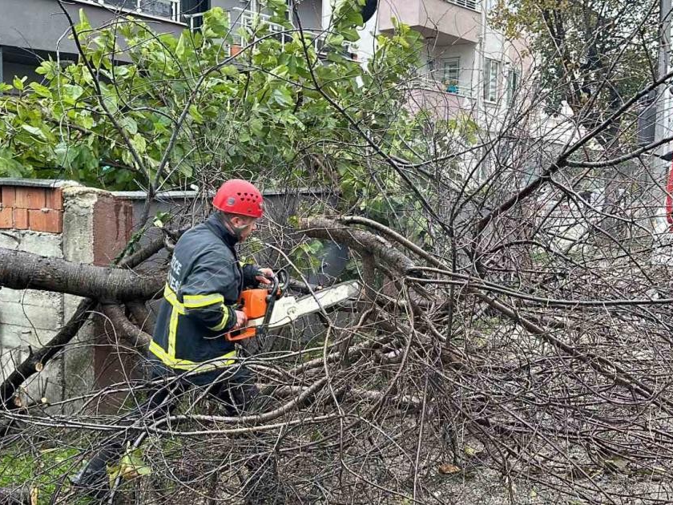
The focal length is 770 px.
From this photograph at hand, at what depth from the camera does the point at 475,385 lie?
10.1ft

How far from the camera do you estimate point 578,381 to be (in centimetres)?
323

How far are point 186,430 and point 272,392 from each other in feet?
1.56

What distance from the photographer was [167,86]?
5.35m

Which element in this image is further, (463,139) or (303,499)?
(463,139)

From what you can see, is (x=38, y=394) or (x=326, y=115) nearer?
(x=38, y=394)

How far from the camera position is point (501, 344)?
3.37 metres

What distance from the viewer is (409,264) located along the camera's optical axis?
3854 mm

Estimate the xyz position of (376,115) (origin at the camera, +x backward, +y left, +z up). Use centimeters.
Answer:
(-581, -30, 103)

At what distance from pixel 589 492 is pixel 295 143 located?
3336mm

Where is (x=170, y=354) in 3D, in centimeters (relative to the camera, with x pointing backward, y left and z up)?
(-363, 79, -48)

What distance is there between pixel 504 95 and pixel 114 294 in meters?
2.85

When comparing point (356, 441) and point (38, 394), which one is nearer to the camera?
point (356, 441)

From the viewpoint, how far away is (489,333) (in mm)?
3406

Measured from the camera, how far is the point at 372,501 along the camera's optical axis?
2.97 m

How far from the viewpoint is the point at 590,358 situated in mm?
3210

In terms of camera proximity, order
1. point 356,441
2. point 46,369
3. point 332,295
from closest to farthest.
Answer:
point 356,441
point 332,295
point 46,369

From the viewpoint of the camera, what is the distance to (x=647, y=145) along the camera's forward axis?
3.50 m

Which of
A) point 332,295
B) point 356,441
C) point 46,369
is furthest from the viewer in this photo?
point 46,369

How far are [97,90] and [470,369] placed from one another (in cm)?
272

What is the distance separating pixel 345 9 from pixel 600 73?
5.84 ft

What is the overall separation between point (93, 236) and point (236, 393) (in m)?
1.40

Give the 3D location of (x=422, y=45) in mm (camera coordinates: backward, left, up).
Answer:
(-5852, -646, 1559)
